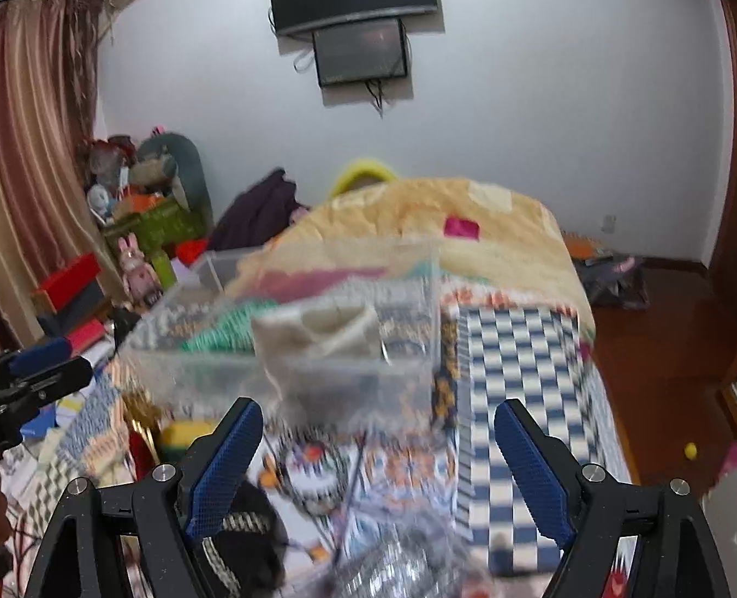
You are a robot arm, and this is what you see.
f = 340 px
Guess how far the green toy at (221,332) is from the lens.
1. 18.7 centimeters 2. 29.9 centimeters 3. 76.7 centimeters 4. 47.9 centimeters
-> 2
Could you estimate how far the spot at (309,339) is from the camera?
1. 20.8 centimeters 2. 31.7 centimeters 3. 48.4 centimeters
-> 1
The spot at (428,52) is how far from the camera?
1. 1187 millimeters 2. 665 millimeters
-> 1
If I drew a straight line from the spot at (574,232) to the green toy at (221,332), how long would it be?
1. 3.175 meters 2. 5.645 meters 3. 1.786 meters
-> 3
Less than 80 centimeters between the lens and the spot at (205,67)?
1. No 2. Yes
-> 1
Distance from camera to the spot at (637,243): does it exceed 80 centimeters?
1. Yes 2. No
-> 1
